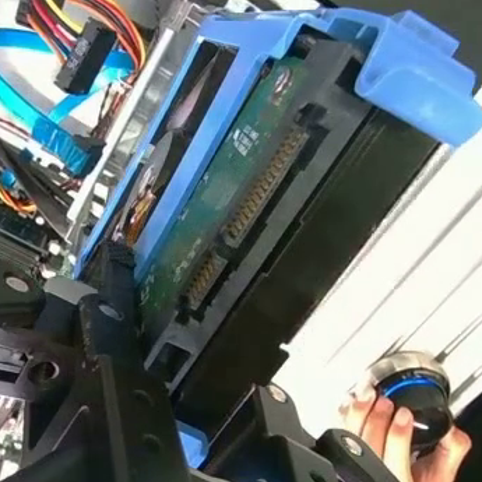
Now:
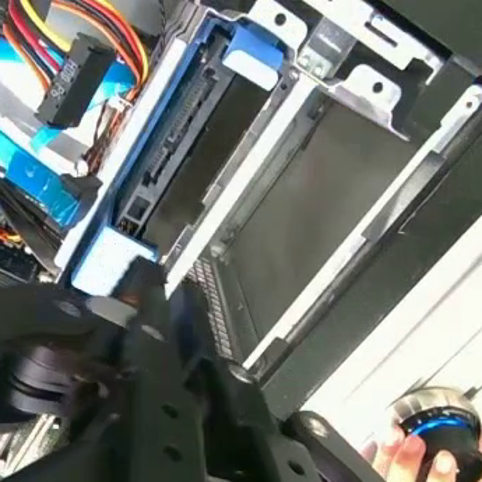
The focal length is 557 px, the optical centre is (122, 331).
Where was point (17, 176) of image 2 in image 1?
[39, 138]
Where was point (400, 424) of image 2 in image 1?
[375, 385]
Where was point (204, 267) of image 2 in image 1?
hidden
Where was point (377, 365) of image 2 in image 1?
[355, 331]
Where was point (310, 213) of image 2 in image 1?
hidden
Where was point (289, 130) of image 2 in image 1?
hidden
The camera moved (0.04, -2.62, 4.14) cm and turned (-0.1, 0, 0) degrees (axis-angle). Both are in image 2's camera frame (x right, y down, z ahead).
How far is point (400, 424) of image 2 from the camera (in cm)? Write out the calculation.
Same point in image 1: (375, 385)
Lens distortion: small
Corrected for the turn = (375, 385) rotated by (0.1, 0, 0) degrees = (375, 384)
Shift in y = 384 - 424 = -40 px
Pixels from centre = 384 - 331 = 53 px
Depth = (focal length × move down - pixels from centre × move ahead) / shift = (557 × (-2.62) - 53 × 4.14) / (-40) = (-1459.34 - 219.42) / (-40) = -1678.76 / (-40) = 42.0 cm
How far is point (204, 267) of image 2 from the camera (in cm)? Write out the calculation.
Same point in image 1: hidden, so can't triangulate
Depth by eye ≈ 33.2 cm
